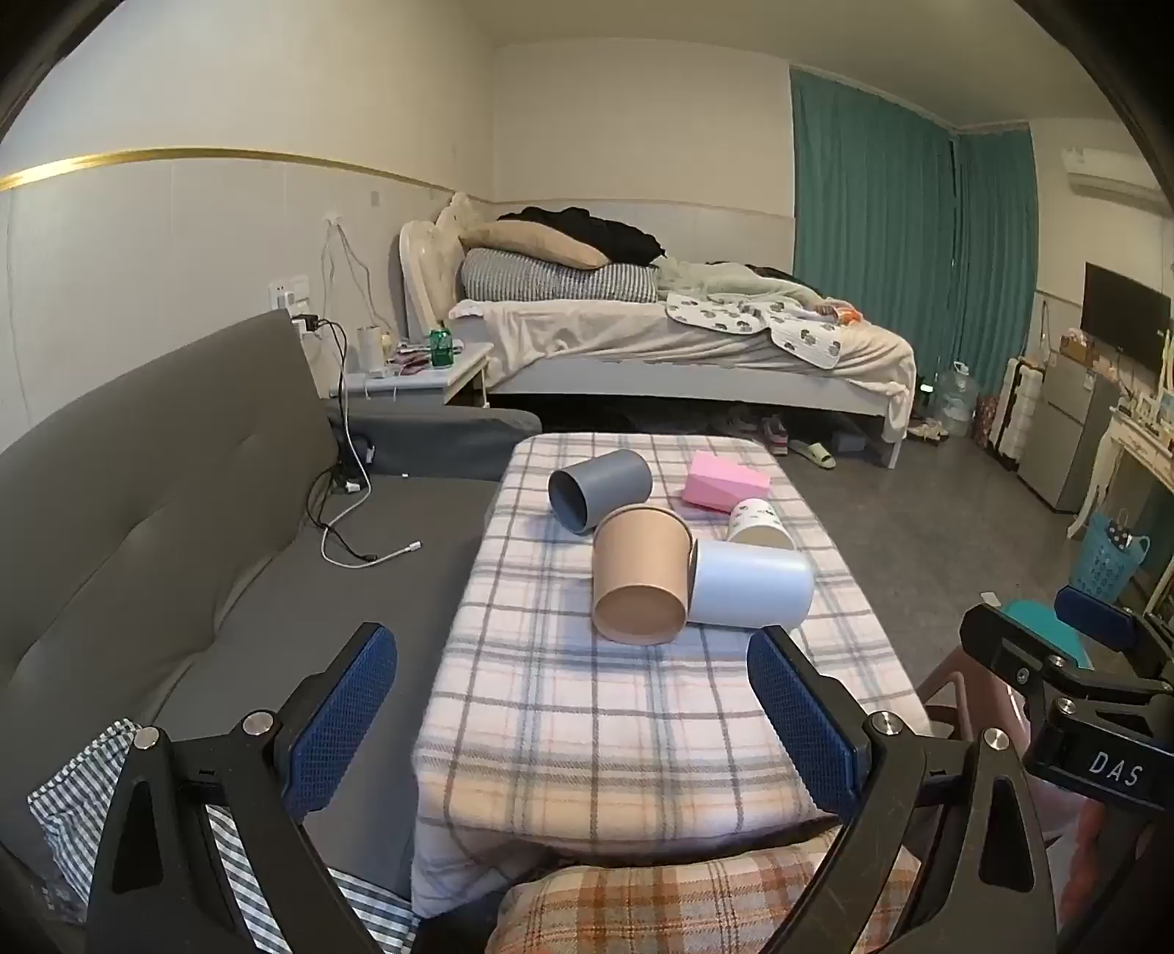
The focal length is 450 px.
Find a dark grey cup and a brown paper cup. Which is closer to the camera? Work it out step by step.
Dark grey cup: pixel (593, 488), depth: about 46.5 cm
Brown paper cup: pixel (642, 544), depth: about 34.8 cm
Depths: 34.8 < 46.5
Answer: brown paper cup
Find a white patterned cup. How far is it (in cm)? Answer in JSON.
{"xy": [756, 525], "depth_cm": 38.3}
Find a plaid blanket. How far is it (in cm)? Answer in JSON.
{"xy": [569, 740], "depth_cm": 28.1}
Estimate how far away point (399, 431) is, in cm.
100.9
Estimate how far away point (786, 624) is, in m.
0.34
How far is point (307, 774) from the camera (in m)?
0.06
